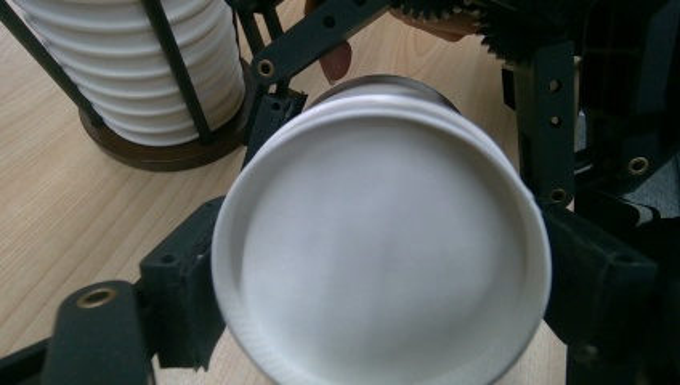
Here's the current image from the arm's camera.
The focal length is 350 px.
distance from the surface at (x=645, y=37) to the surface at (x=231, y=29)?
~17.2 cm

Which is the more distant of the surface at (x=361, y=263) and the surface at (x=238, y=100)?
The surface at (x=238, y=100)

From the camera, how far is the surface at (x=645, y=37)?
~8.8 cm

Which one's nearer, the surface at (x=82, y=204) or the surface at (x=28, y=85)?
The surface at (x=82, y=204)

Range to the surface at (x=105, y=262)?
~17.7 cm

